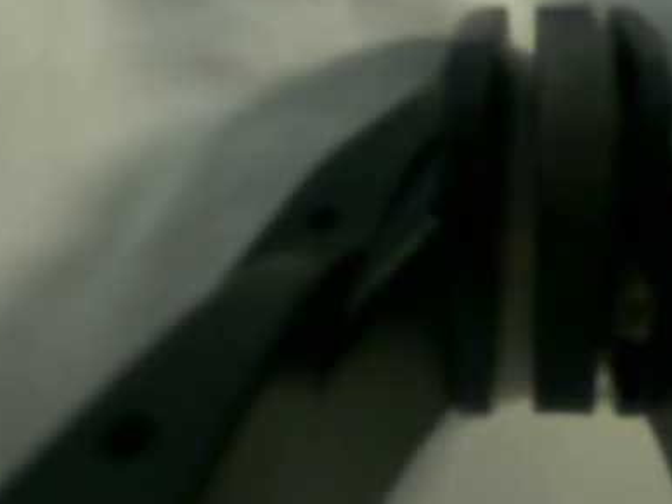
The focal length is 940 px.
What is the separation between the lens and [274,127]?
12.0 cm

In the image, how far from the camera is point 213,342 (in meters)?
0.075

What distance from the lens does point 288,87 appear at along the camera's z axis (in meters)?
0.120

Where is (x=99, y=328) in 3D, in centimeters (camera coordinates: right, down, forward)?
(-2.6, 0.8, 11.8)

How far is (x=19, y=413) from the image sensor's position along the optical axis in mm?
118

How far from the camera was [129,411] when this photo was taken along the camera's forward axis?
0.232ft

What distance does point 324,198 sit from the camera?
9.1 centimetres

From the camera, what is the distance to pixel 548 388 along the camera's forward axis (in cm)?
9.9

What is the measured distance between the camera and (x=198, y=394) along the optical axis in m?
0.071

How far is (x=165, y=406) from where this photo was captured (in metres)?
0.070
